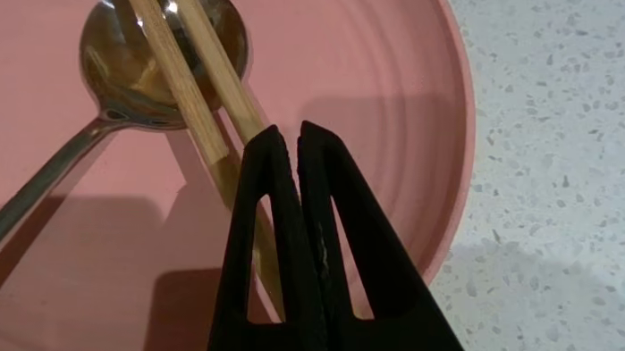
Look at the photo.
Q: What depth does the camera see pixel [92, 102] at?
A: Estimated at 176 millimetres.
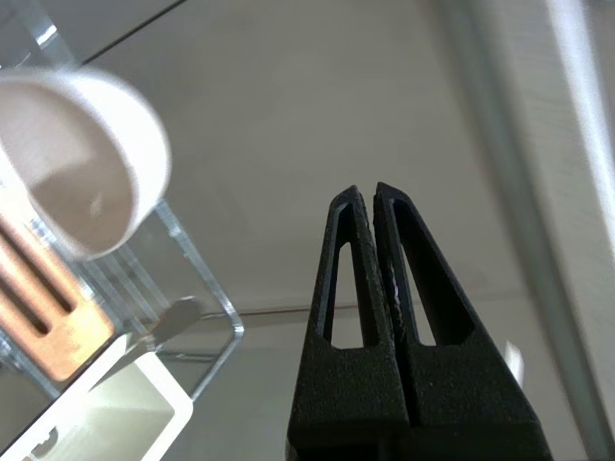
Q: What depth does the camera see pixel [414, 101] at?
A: Estimated at 335 millimetres.
